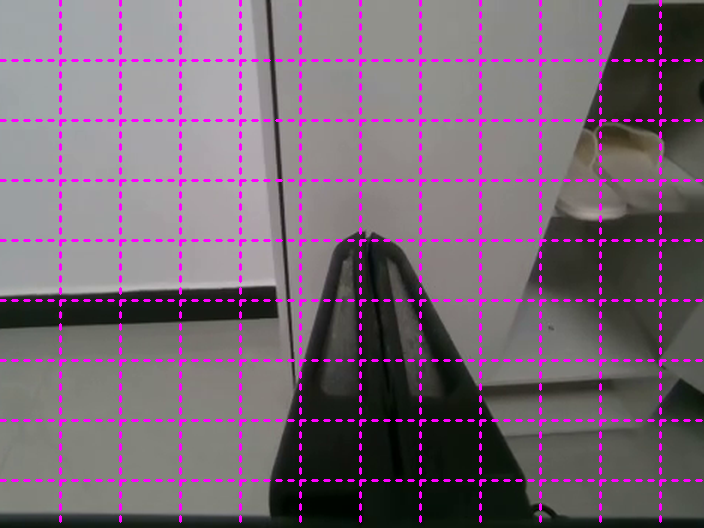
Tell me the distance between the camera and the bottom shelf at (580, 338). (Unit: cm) 66.6 cm
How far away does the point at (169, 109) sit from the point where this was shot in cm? 59.9 cm
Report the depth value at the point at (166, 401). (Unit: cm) 70.4 cm
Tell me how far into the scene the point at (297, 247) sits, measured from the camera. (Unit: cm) 40.7 cm
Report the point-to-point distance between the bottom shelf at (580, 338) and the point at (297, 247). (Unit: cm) 45.6 cm
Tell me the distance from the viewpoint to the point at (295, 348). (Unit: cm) 48.9 cm
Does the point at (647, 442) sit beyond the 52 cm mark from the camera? Yep
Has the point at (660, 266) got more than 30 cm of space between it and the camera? Yep
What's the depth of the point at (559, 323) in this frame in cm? 68.4 cm
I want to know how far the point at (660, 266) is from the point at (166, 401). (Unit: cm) 71.7 cm
